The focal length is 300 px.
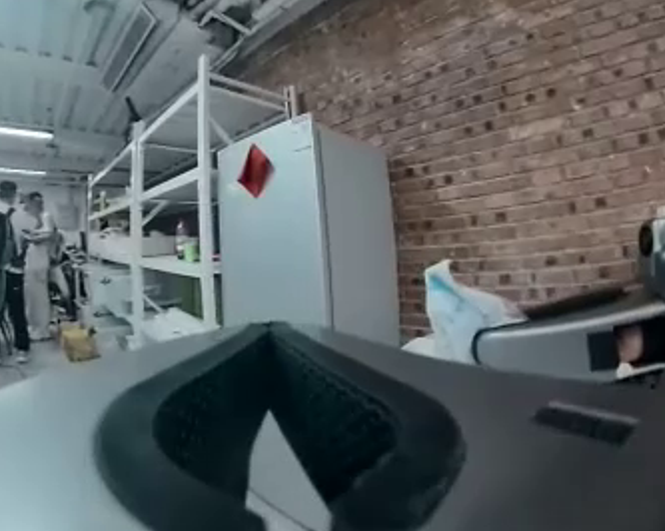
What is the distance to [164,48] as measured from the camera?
152.9 cm

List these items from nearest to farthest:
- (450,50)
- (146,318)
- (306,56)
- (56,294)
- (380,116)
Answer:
(450,50), (380,116), (306,56), (146,318), (56,294)

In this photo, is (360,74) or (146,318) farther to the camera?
(146,318)

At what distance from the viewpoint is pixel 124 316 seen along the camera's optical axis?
1.850m

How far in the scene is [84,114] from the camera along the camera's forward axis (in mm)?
2540

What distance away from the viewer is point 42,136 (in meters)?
2.251

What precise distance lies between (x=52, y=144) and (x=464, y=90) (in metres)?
4.362

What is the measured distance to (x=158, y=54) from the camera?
1.578 m

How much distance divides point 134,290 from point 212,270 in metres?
0.952

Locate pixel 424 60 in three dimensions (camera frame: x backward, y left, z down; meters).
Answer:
(-1.140, -0.452, -0.867)

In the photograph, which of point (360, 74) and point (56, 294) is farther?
point (56, 294)

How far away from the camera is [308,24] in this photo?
143.7cm

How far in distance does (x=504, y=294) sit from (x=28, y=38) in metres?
3.597

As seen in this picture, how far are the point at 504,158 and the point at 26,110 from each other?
4519 mm

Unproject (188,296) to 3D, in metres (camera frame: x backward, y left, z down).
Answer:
(-1.921, 0.950, 0.245)

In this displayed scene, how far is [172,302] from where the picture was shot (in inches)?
79.47

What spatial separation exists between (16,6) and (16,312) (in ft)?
8.423

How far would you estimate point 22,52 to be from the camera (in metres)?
1.280

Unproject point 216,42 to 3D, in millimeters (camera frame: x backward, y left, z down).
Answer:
(-1596, 761, -1533)

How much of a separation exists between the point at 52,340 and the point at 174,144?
8.105 feet

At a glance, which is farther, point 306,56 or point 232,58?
point 232,58

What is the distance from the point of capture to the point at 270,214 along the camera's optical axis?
971mm

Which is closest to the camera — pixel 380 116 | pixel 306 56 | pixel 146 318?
pixel 380 116
